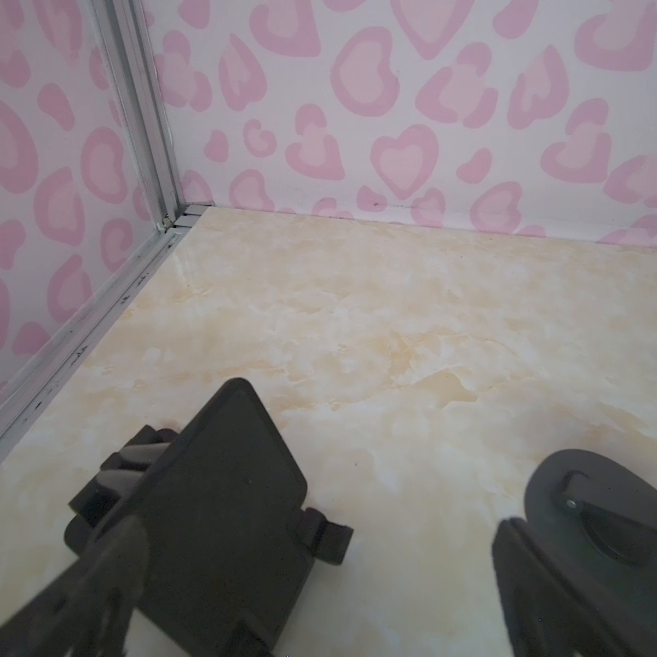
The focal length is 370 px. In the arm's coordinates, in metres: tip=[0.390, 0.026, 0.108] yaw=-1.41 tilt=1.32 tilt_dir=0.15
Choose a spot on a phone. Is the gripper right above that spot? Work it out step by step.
Phone: pixel (206, 513)
Where the gripper would land: (312, 641)
Gap right in the image ≈ -0.037 m
Gap up in the image ≈ 0.018 m
Image right, in the arm's axes = (cos(yaw), sin(yaw)) = (cos(-1.41), sin(-1.41)) = (0.160, -0.987)
Image up, in the arm's axes = (-sin(yaw), cos(yaw)) = (0.987, 0.160)
Move = gap right · image right + gap up · image up = -0.037 · (0.160, -0.987) + 0.018 · (0.987, 0.160) = (0.012, 0.039) m
Goal = tip + move = (0.390, 0.026) + (0.012, 0.039) = (0.402, 0.065) m
Distance to move = √(0.012² + 0.039²) = 0.041 m
Lined up (within 0.02 m)? 0.041 ≥ 0.02, so no
